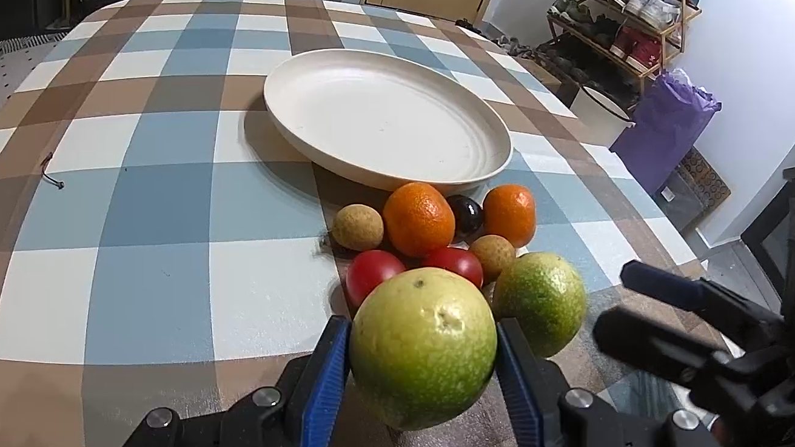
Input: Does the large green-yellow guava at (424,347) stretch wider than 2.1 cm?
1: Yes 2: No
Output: 1: Yes
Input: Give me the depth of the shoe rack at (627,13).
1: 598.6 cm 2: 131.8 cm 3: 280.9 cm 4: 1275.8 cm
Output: 2: 131.8 cm
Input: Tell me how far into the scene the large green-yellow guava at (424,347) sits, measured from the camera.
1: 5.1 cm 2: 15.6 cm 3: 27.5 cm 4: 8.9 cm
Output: 4: 8.9 cm
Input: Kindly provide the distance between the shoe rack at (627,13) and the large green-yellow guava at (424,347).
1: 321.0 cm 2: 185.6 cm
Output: 2: 185.6 cm
